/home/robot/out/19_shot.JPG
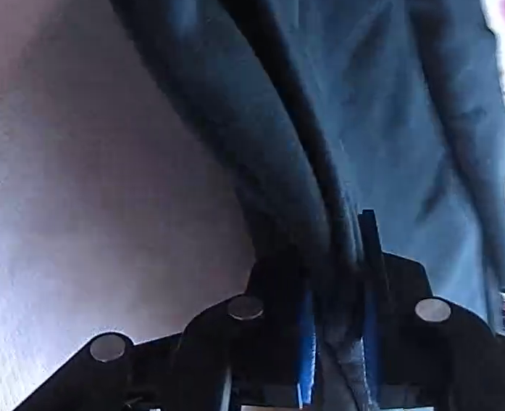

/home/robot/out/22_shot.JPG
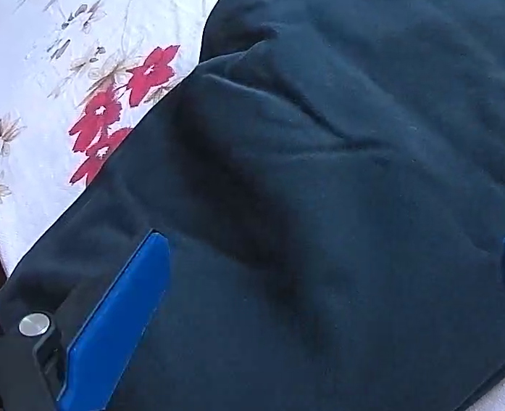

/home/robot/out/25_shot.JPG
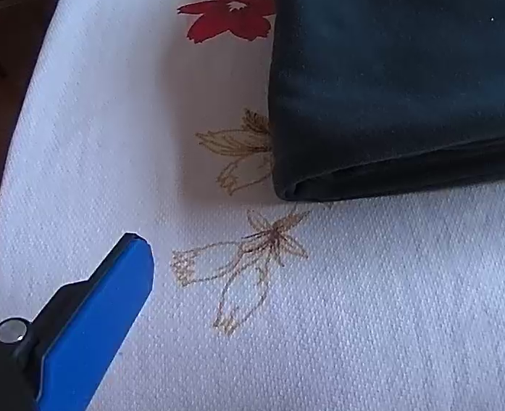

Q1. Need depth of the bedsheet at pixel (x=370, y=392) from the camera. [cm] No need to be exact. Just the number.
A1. 14

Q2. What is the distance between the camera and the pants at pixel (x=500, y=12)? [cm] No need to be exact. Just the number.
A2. 15

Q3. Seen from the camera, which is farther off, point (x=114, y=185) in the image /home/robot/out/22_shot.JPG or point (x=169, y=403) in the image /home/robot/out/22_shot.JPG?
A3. point (x=114, y=185) in the image /home/robot/out/22_shot.JPG

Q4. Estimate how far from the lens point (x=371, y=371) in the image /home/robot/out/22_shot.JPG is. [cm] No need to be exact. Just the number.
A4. 16

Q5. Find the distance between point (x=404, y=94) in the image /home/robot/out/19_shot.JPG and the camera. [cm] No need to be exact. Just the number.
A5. 19

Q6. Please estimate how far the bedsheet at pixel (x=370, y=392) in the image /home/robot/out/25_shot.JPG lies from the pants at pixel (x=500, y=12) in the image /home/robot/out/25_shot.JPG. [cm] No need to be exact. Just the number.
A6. 15

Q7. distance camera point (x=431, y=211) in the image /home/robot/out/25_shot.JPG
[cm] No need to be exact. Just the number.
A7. 16

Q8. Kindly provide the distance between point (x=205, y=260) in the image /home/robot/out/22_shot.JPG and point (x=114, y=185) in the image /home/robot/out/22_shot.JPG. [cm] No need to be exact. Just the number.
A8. 8

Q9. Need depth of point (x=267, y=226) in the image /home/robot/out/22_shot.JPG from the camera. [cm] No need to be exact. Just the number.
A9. 21

